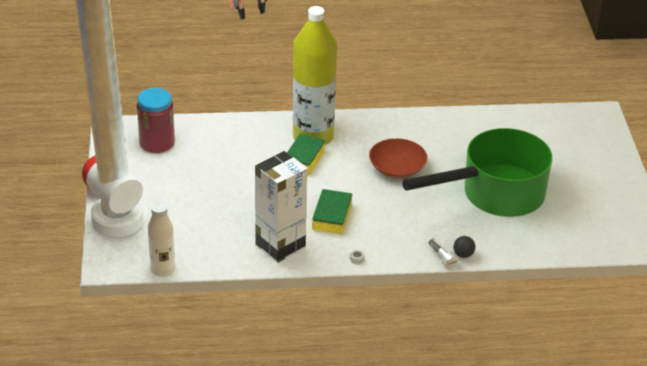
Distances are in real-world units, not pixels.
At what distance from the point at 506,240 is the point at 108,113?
2.658 ft

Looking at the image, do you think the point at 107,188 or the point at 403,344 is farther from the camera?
the point at 403,344

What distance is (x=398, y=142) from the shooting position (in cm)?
308.5

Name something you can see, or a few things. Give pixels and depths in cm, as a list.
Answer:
- bottle [161,241]: 273.3 cm
- bowl [397,157]: 307.9 cm

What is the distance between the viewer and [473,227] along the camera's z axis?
2919 millimetres

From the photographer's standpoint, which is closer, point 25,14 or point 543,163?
point 543,163

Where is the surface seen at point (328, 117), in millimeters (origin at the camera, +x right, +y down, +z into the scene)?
(10, -137, 3070)

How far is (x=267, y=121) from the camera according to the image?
3.171 m

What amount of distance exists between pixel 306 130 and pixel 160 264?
487 mm

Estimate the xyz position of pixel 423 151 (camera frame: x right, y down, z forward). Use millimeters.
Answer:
(205, -65, 3057)

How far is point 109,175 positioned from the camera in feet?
9.167

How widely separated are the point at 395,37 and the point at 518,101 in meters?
0.521

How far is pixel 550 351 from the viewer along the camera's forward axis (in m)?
3.895

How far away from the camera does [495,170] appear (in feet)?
10.018

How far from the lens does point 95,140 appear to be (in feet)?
9.022

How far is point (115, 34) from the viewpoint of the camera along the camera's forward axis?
4999mm

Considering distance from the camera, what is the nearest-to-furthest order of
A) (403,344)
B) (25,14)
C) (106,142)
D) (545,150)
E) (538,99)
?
(106,142), (545,150), (403,344), (538,99), (25,14)

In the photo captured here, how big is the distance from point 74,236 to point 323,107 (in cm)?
139.1
